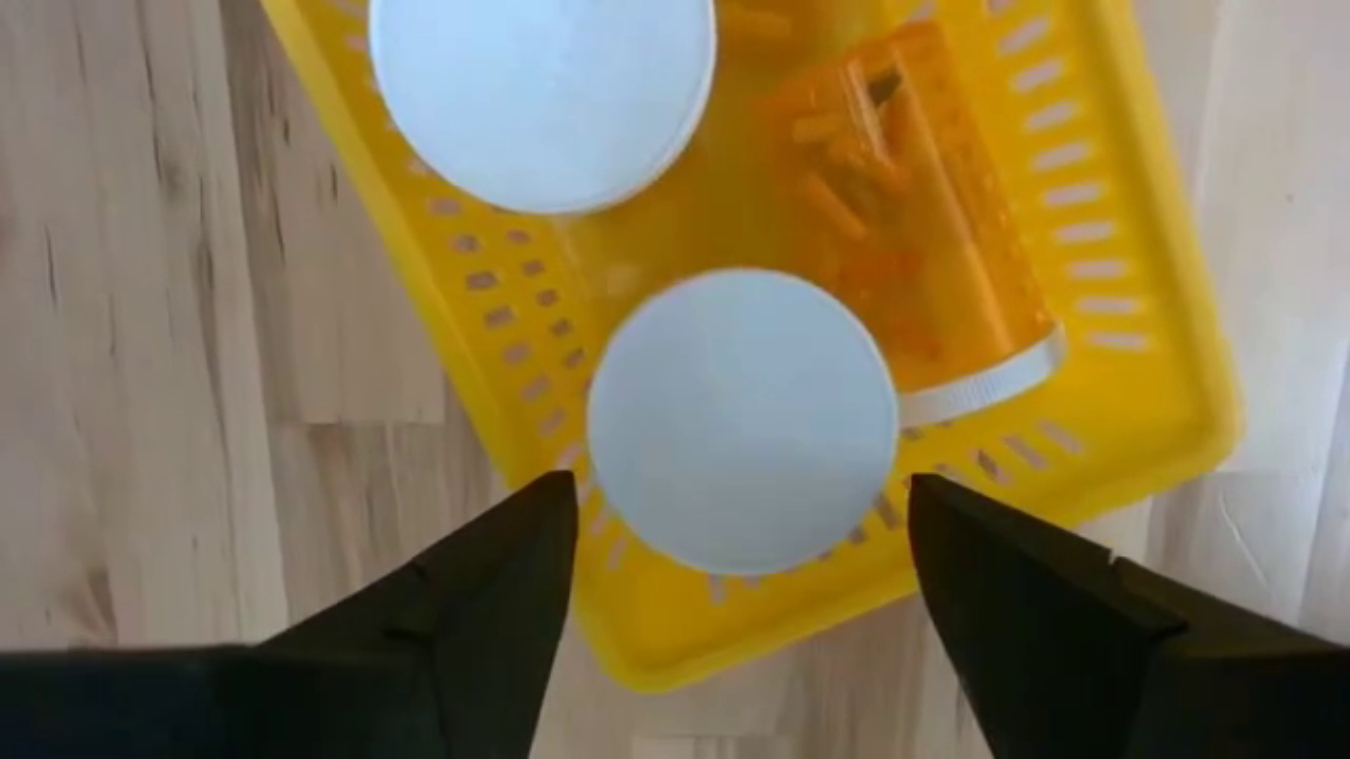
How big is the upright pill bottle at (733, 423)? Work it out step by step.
True size ≈ 4.4 cm
Endpoints: (587, 423), (897, 423)
Size in pixels = 897 - 587 = 310 px
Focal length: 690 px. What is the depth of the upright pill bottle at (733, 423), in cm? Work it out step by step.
Distance = focal length × true size / size in pixels = 690 × 4.4 / 310 = 9.8 cm
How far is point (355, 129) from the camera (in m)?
0.098
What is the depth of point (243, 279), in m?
0.160
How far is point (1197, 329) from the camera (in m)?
0.106
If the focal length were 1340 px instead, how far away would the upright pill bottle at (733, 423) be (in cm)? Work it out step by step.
Distance = focal length × true size / size in pixels = 1340 × 4.4 / 310 = 19.0 cm
